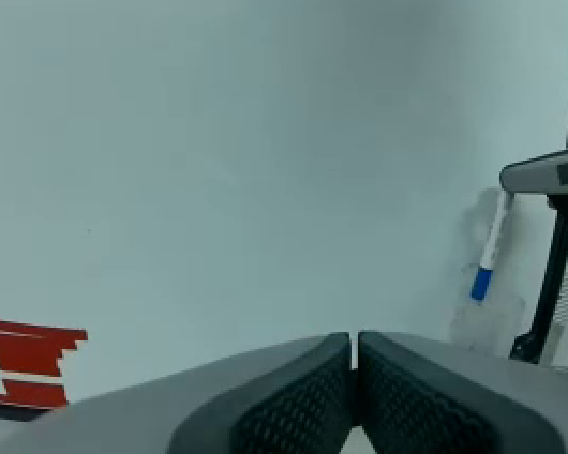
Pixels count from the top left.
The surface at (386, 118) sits 27.0 cm from the camera.
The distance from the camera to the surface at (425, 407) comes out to 7.3 cm.
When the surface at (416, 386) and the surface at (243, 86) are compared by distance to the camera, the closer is the surface at (416, 386).
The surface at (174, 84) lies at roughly 22.7 cm from the camera.
